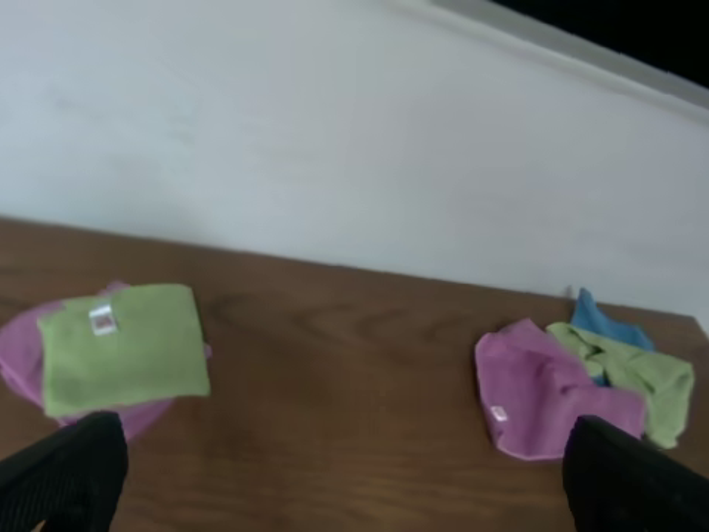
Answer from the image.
1. What depth does the camera see the white tag @ [102, 315] at?
[a] 0.470 m
[b] 0.261 m
[a]
2. With respect to the gripper, is the white tag @ [102, 315] located on the left or on the right?
[a] left
[b] right
[a]
